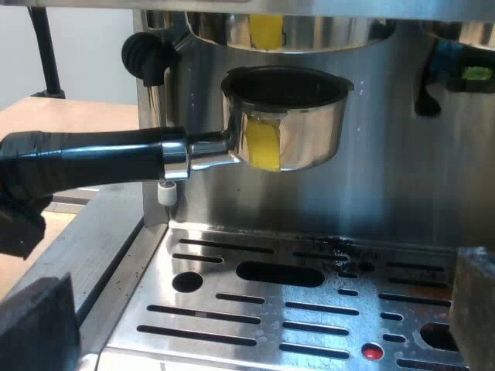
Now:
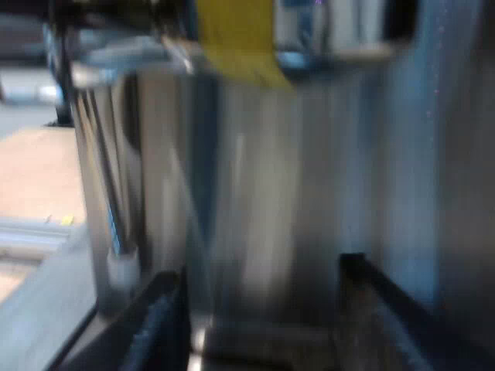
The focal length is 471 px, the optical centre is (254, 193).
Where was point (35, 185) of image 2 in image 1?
hidden
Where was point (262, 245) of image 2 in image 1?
[255, 196]
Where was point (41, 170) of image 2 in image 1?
hidden
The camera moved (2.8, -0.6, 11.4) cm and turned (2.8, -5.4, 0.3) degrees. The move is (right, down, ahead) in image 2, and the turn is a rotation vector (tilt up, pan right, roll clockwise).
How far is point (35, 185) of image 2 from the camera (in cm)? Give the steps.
Match in image 1: hidden, so can't triangulate
Estimated depth ≈ 46.2 cm
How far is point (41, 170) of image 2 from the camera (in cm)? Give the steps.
Match in image 1: hidden, so can't triangulate
Estimated depth ≈ 49.3 cm
